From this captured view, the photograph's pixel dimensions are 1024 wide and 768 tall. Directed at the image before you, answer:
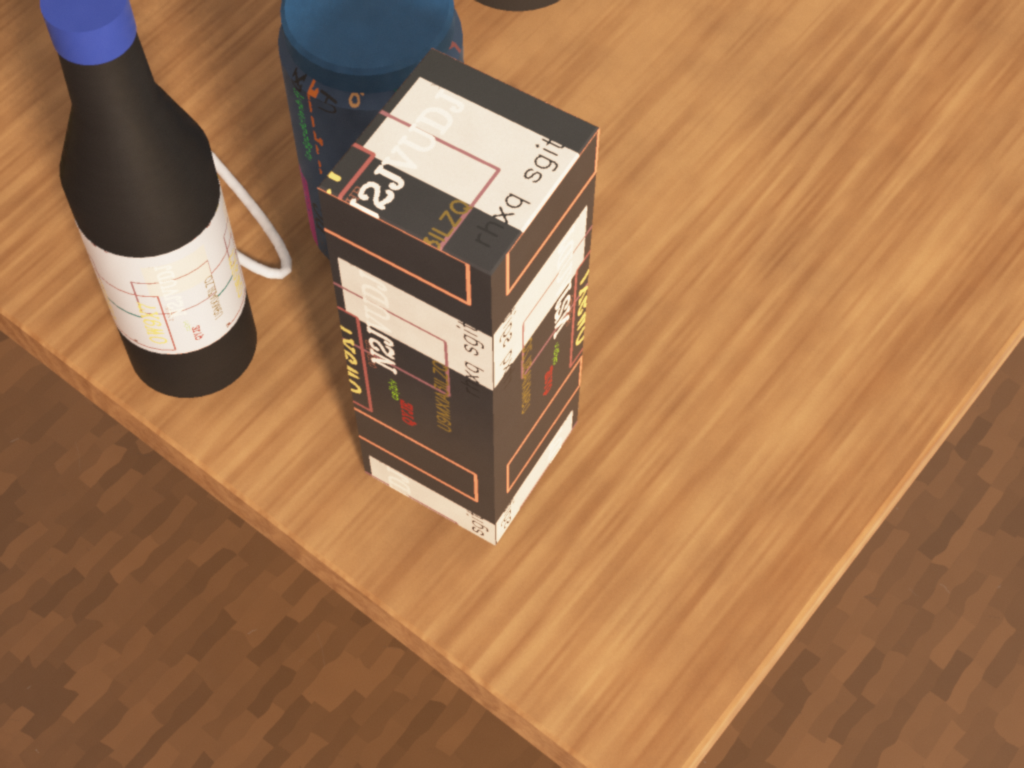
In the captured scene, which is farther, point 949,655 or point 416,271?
point 949,655

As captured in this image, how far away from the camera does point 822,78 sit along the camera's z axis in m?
0.86

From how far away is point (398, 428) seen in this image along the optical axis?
68.4 cm

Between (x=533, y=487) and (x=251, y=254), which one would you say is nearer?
(x=533, y=487)

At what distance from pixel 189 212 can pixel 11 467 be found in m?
1.11

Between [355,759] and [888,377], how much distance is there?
902 millimetres

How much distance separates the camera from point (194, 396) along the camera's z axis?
76.4 centimetres

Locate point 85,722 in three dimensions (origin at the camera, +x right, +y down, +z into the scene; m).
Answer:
(-0.398, 0.316, 1.555)

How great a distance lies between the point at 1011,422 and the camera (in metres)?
1.71

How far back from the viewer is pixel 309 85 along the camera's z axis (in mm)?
683

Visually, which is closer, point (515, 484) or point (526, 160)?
point (526, 160)

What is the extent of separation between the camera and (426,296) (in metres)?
0.58

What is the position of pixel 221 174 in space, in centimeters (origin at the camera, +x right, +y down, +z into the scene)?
(-14.3, -10.3, 82.2)

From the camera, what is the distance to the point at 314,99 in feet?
2.24

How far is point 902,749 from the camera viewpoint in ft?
5.07

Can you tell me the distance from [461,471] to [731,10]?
335mm

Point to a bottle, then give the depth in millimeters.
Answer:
(149, 207), 641 millimeters

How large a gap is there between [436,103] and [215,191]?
0.13 m
